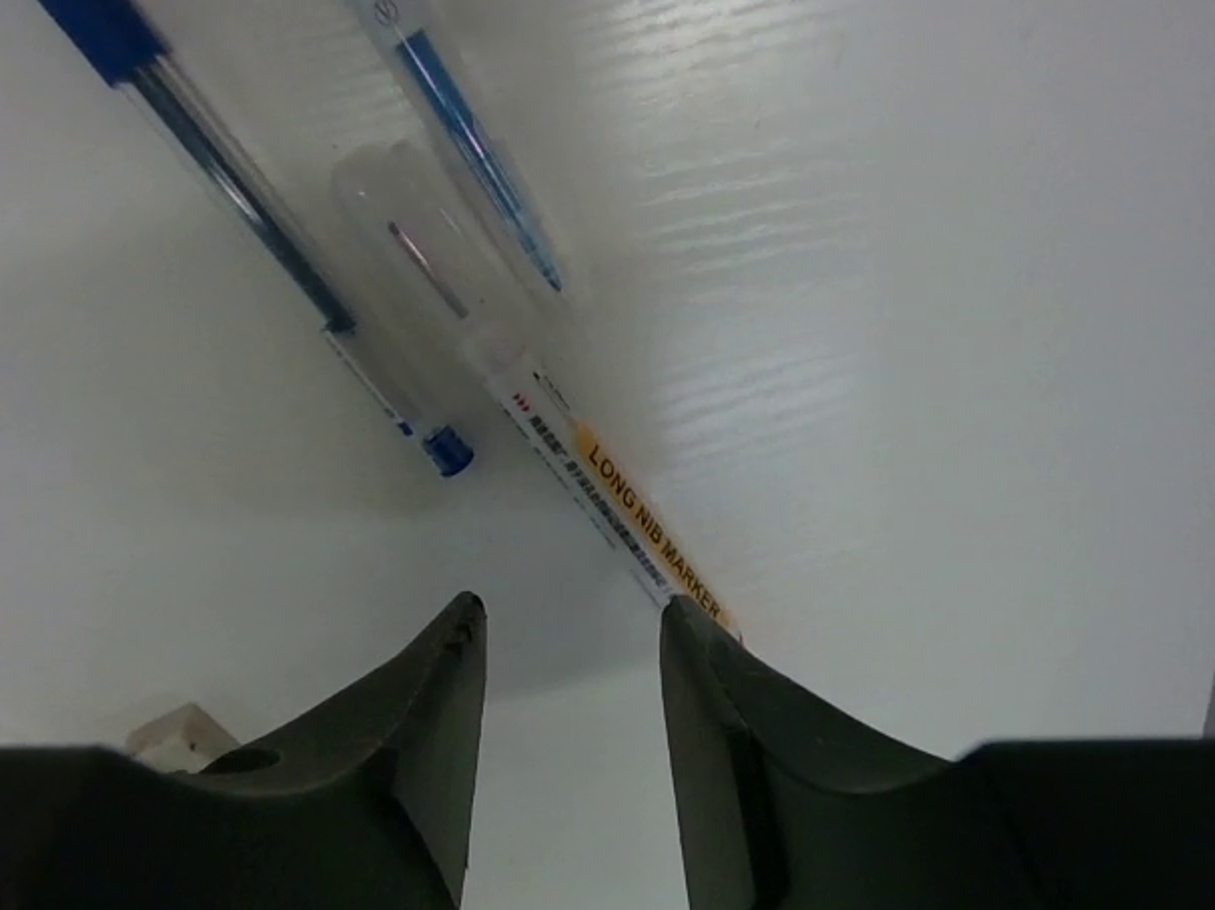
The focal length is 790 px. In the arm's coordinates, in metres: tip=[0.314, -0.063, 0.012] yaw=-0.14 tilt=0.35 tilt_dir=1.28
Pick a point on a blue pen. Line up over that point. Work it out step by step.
Blue pen: pixel (113, 35)
Where the gripper would land: (566, 534)
Error right in the picture ≈ -0.067 m
Error up in the picture ≈ 0.096 m
Picture right, in the arm's axes = (cos(yaw), sin(yaw)) = (cos(-0.14), sin(-0.14)) = (0.990, -0.140)
Picture up, in the arm's axes = (-sin(yaw), cos(yaw)) = (0.140, 0.990)
Move = error right × picture right + error up × picture up = -0.067 × (0.990, -0.140) + 0.096 × (0.140, 0.990) = (-0.053, 0.104) m
Target = tip + move = (0.314, -0.063) + (-0.053, 0.104) = (0.261, 0.041) m
Length of the move = √((-0.053)² + 0.104²) = 0.117 m
Lined up to begin with (within 0.02 m)? 0.117 ≥ 0.02, so no
